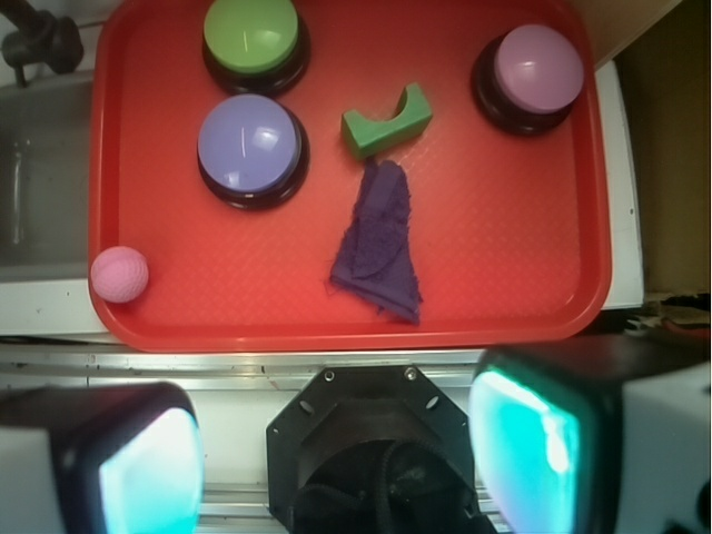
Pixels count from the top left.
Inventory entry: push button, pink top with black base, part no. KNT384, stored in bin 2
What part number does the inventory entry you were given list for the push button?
The part number listed is KNT384.

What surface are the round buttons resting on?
A red plastic tray

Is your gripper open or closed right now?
My gripper is open.

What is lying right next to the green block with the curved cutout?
A purple cloth

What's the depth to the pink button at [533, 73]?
269 millimeters

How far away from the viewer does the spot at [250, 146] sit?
257 millimeters

